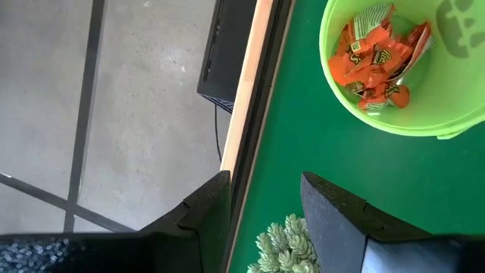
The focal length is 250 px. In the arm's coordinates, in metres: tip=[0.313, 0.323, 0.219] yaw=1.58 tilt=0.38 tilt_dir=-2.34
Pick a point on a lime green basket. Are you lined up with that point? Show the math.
Lime green basket: at (443, 80)
Spot straight below the gripper: (300, 139)
Offset right in the image ≈ 0.138 m
Offset up in the image ≈ 0.063 m
Image right, in the arm's axes = (cos(yaw), sin(yaw)) = (cos(1.58), sin(1.58)) = (-0.009, 1.000)
Image up, in the arm's axes = (-sin(yaw), cos(yaw)) = (-1.000, -0.009)
Move = offset right * image right + offset up * image up = 0.138 * (-0.009, 1.000) + 0.063 * (-1.000, -0.009) = (-0.064, 0.137) m
New position = tip + move = (0.313, 0.323) + (-0.064, 0.137) = (0.249, 0.460) m
Length of the move = sqrt((-0.064)^2 + 0.137^2) = 0.151 m
Lined up (within 0.02 m)? 0.151 >= 0.02, so no
